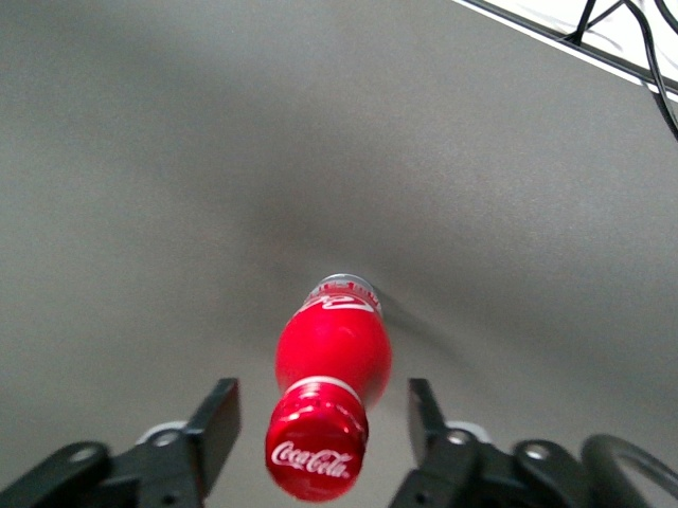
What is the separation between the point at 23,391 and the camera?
0.298 m

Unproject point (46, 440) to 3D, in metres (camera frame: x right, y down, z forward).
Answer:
(-0.220, 0.138, 0.299)

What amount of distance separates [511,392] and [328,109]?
0.240 m

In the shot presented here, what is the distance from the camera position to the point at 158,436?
0.108 m

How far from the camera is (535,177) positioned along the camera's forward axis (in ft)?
0.934

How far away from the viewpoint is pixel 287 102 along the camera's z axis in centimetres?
28.3

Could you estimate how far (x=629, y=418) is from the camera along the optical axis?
294 millimetres

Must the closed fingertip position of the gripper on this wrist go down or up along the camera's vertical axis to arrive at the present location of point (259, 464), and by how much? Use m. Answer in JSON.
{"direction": "down", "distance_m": 0.100}

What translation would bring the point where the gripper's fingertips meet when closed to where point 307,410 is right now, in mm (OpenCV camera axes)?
(-1, -7, -34)

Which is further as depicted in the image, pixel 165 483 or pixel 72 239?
pixel 72 239

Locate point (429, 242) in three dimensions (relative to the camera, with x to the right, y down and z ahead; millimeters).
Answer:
(60, -8, 288)

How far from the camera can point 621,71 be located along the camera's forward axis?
0.280m

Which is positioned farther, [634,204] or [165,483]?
[634,204]

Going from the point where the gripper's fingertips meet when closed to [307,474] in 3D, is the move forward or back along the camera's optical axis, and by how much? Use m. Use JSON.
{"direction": "back", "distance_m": 0.035}

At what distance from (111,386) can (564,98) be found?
38.3 cm

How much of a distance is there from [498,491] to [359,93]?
254mm

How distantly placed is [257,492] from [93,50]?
13.30 inches

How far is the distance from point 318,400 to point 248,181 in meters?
0.198

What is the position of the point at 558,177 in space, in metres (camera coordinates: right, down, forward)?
(0.151, -0.054, 0.284)

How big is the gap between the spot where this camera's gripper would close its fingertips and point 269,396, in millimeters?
154

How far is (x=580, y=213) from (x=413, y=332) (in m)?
0.145

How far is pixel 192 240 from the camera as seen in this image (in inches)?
11.40

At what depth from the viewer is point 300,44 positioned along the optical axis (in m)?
0.280

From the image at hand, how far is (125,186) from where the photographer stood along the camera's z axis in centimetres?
28.8
